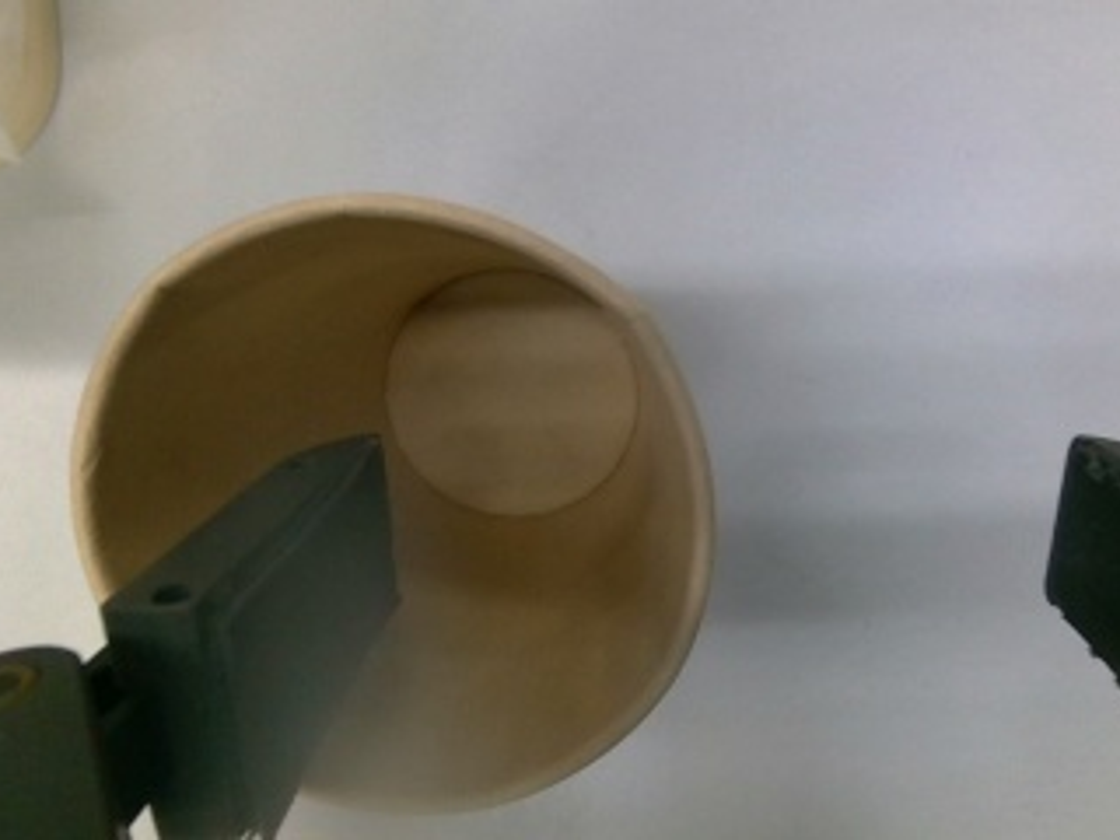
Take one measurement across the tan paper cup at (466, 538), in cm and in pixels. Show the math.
Real span ≈ 7.3 cm
Edge pixels: (165, 266), (651, 705)
Apparent span = √((651 − 165)² + (705 − 266)²) = 655 px
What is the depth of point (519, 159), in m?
0.15
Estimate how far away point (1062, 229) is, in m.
0.15
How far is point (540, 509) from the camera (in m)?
0.17
